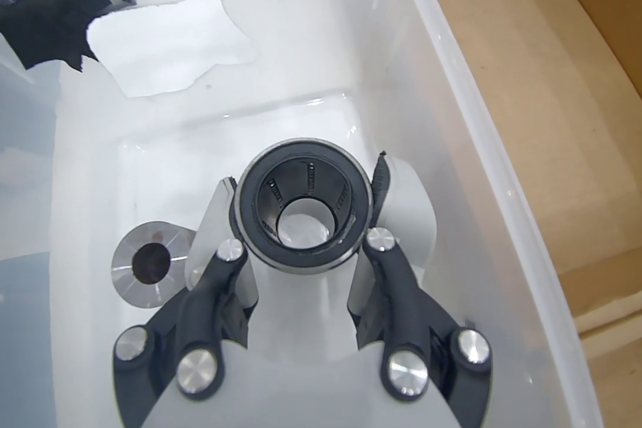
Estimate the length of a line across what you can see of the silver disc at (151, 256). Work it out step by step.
Actual size ≈ 3.8 cm
Edges: (141, 307), (159, 221)
Apparent size = √((159 - 141)² + (307 - 221)²) = 88 px
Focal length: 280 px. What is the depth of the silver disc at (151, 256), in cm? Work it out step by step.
Depth = focal length × actual size / apparent size = 280 × 3.8 / 88 = 12.1 cm
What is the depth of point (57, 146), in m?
0.178
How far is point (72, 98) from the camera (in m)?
0.153
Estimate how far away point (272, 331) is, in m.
0.161
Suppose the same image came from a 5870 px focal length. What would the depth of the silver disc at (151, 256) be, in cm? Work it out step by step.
Depth = focal length × actual size / apparent size = 5870 × 3.8 / 88 = 253.5 cm
